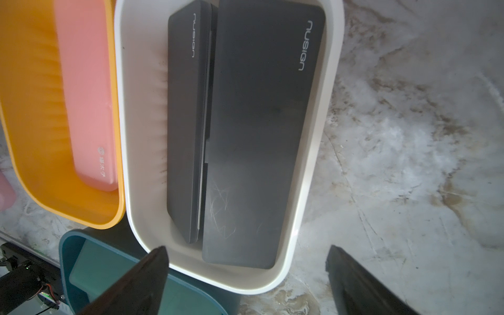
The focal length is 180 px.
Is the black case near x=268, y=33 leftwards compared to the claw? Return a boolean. False
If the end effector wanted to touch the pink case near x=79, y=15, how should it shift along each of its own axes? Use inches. The TCP reaches the pink case near x=79, y=15 after a tool-frame translation of 7.2in to the left, 5.1in up and 6.6in forward.
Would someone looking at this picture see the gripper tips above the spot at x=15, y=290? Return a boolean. True.
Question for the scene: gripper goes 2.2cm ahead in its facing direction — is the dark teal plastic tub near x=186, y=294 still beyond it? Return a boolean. True
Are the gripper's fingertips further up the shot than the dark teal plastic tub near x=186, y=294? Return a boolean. True.
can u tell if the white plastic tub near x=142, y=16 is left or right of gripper Going by the photo, left.
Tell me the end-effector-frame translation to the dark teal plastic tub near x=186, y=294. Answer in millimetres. Measured from the fingertips in the gripper's frame, the dark teal plastic tub near x=186, y=294 lies 71mm to the left, 130mm down and 50mm forward.
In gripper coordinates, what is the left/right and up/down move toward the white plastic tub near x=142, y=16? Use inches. In the end effector's frame, pointing the fingers straight at the white plastic tub near x=142, y=16 calls for a shift of 3.4in to the left and 4.7in up.
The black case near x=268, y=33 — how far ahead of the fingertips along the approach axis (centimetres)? About 7.1cm.
